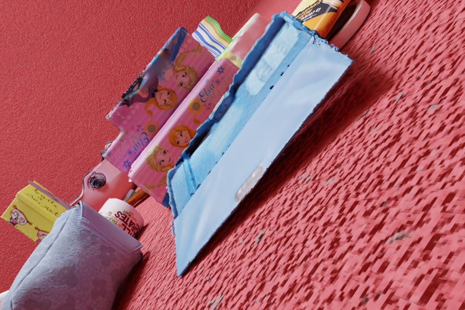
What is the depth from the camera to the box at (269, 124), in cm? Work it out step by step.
Edge pixels: (350, 58), (177, 274)
Real size parallel to the image plane ≈ 26.4 cm
Apparent size = sqrt((350 - 177)^2 + (274 - 58)^2) = 277 px
Focal length ≈ 430 px
Depth = focal length * real size / apparent size = 430 * 26.4 / 277 = 41.0 cm
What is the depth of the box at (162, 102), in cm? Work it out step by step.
Edge pixels: (196, 40), (103, 164)
Real size parallel to the image plane ≈ 22.9 cm
Apparent size = sqrt((196 - 103)^2 + (164 - 40)^2) = 155 px
Depth = focal length * real size / apparent size = 430 * 22.9 / 155 = 63.5 cm
